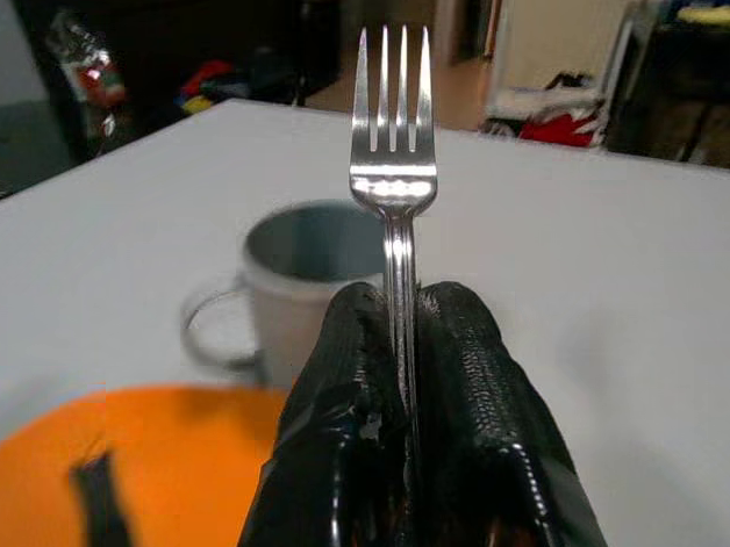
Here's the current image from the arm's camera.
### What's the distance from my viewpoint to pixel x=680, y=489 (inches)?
Close to 9.0 inches.

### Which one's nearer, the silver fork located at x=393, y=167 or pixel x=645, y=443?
That would be the silver fork located at x=393, y=167.

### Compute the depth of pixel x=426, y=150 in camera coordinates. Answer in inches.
Roughly 4.8 inches from the viewpoint.

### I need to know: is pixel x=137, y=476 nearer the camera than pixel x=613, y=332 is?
Yes

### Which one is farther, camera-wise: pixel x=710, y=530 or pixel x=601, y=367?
Pixel x=601, y=367, I'd say.

